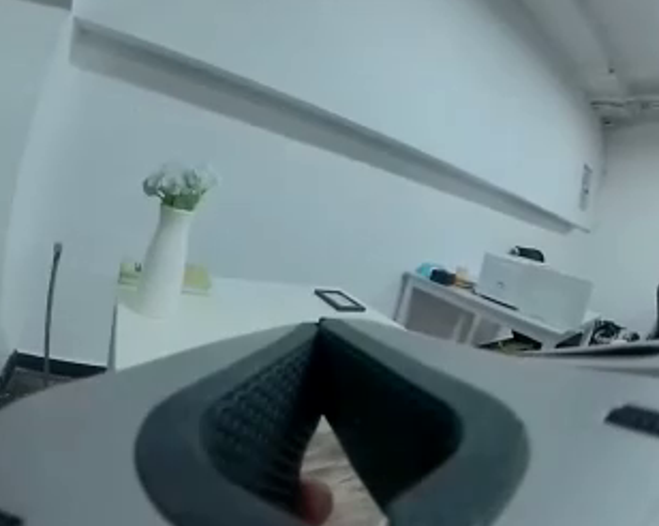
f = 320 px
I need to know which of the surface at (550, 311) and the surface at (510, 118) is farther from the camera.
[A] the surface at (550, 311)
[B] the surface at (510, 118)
B
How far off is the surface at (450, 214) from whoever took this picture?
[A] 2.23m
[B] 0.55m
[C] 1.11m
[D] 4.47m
A
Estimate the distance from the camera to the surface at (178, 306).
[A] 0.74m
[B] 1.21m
A
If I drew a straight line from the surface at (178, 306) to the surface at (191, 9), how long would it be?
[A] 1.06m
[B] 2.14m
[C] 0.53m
A
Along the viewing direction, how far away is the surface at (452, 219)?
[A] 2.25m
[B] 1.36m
A
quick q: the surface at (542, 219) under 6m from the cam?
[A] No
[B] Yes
B
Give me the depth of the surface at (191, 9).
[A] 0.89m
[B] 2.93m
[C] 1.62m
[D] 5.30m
A
